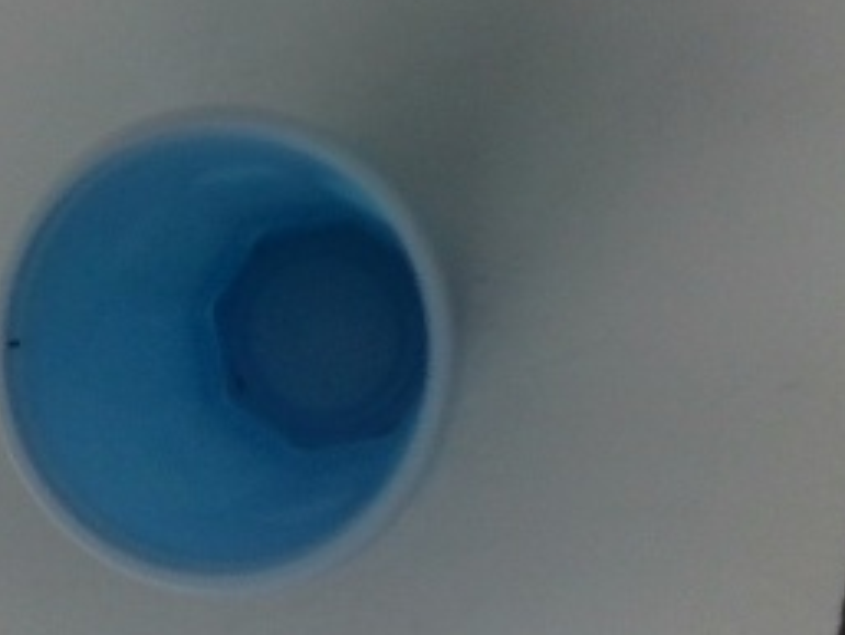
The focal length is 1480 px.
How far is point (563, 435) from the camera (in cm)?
28.1
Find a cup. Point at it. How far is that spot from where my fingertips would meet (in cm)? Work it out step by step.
Where the fingertips would meet: pixel (379, 612), depth ≈ 11.9 cm
Cup: pixel (225, 304), depth ≈ 29.5 cm
Ahead = object depth - fingertip depth = 29.5 - 11.9 = 17.6 cm
Right of the fingertips ≈ -2.0 cm
Down from the fingertips ≈ -1.4 cm
Distance = sqrt(ahead^2 + right^2 + down^2) = sqrt(17.6^2 + (-2.0)^2 + (-1.4)^2) = 17.8 cm
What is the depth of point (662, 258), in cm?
27.9
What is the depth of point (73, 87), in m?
0.307
